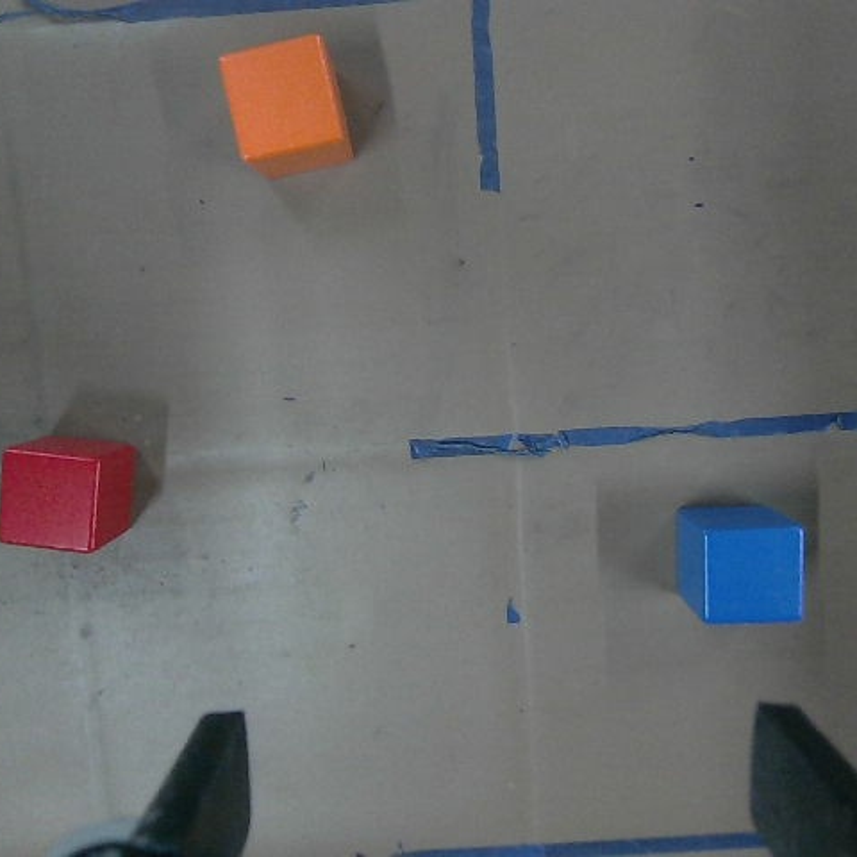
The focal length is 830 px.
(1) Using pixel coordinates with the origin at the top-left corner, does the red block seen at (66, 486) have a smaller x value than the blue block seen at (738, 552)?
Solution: yes
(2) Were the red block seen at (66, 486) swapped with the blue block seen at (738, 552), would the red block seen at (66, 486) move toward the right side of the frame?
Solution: yes
